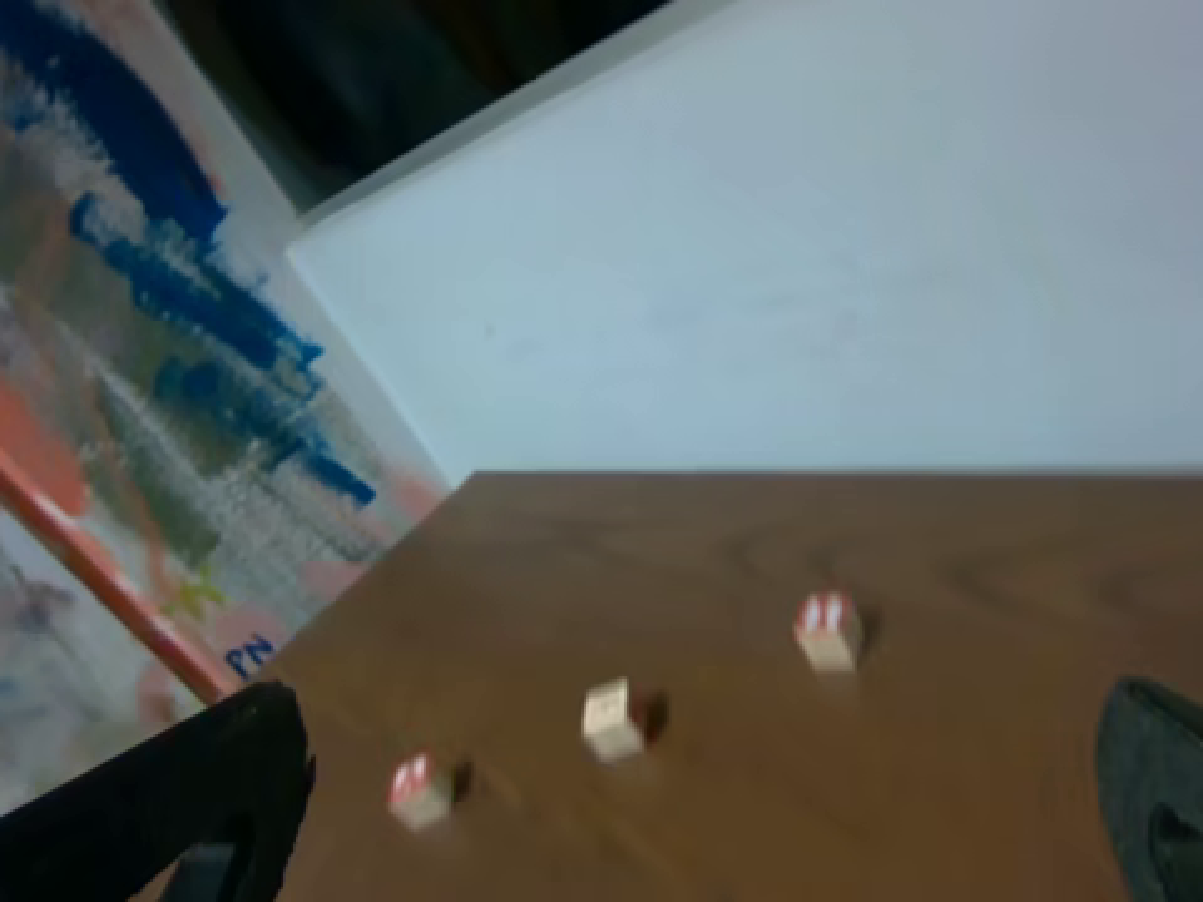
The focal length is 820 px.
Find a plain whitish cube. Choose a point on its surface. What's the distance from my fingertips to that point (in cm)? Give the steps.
Where the fingertips would meet: pixel (687, 746), depth ≈ 9.5 cm
Plain whitish cube: pixel (610, 725), depth ≈ 51.7 cm
Ahead = object depth - fingertip depth = 51.7 - 9.5 = 42.2 cm
Right of the fingertips ≈ -5.0 cm
Down from the fingertips ≈ 14.2 cm
Straight-line distance = √(ahead² + right² + down²) = √(42.2² + (-5.0)² + 14.2²) = 44.8 cm
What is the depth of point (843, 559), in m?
0.59
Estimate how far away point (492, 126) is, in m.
0.75
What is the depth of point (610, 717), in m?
0.52
